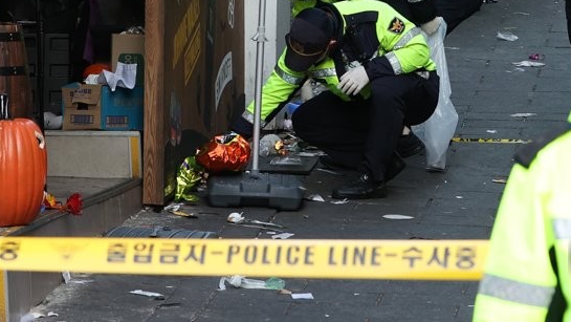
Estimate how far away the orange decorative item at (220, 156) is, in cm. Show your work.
Edge pixels: (195, 154), (251, 154)
Actual size ≈ 30.5 cm
Size in the image = 251 − 195 = 56 px
Focal length ≈ 3070 px
Distance = focal length × actual size / size in the image = 3070 × 30.5 / 56 = 1672.1 cm
